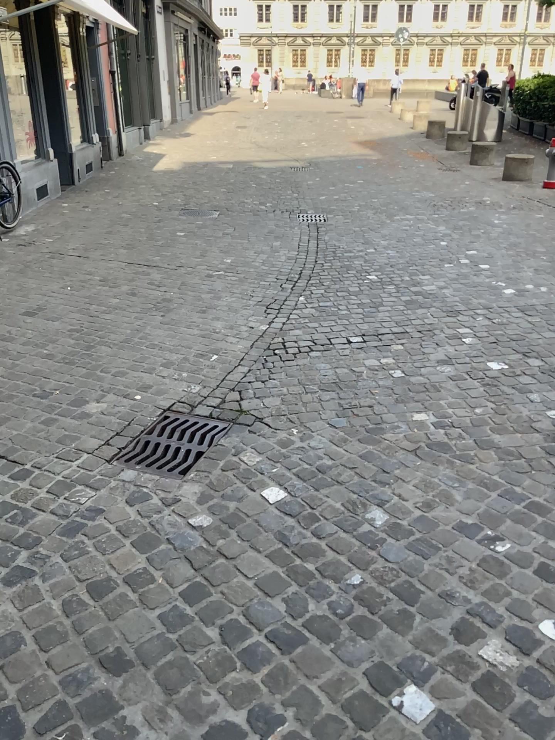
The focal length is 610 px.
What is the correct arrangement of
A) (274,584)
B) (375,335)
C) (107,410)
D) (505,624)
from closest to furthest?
1. (505,624)
2. (274,584)
3. (107,410)
4. (375,335)

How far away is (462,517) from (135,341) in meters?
2.46

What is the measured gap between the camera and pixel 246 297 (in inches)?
189

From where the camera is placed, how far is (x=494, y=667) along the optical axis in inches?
67.2

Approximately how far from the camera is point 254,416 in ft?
10.3

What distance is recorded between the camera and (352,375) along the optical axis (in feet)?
11.6

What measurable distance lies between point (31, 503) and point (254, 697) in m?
1.26

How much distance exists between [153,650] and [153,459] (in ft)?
3.62

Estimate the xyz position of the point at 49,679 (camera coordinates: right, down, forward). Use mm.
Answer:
(-629, 879, 1697)

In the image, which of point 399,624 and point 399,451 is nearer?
point 399,624

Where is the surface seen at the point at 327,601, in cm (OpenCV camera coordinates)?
(16, 77, 196)

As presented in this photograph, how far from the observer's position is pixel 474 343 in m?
3.93

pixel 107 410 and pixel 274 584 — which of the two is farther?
pixel 107 410

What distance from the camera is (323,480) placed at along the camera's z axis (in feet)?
8.55

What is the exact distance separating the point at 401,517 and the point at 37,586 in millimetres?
1316

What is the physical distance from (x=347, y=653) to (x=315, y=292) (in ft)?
11.2

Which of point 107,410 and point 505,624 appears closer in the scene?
point 505,624

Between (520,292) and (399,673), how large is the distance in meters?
3.81

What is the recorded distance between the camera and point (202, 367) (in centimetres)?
369

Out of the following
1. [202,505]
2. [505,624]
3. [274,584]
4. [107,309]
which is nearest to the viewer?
[505,624]

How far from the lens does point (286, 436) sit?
2953mm

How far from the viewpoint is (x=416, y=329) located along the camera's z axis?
4168 millimetres

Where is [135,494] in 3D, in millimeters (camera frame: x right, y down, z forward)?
(-582, 548, 2537)
